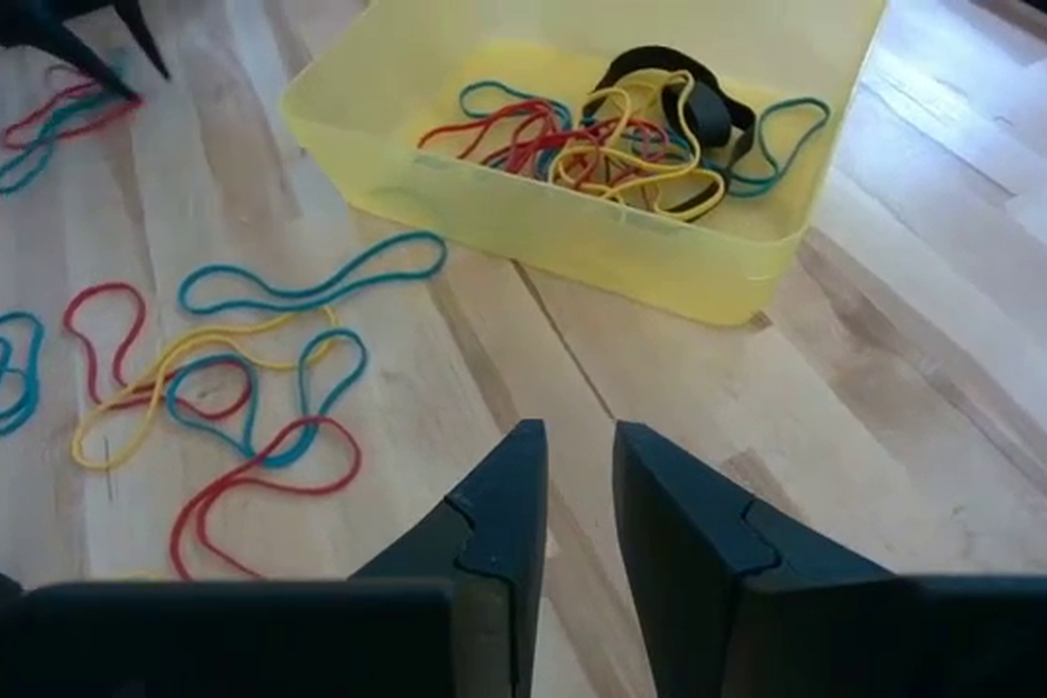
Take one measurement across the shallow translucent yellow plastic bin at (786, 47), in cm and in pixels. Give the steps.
Physical size ≈ 26.3 cm
Opposite edges: (318, 161), (828, 161)
Size in the image = 828 - 318 = 510 px
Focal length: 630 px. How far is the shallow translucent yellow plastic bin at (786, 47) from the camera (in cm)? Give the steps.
Depth = focal length · physical size / size in the image = 630 · 26.3 / 510 = 32.5 cm
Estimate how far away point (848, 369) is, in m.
0.27
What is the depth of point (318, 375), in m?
0.30
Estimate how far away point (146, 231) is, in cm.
36.5
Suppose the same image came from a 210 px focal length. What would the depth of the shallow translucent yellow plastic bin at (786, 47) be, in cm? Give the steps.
Depth = focal length · physical size / size in the image = 210 · 26.3 / 510 = 10.8 cm
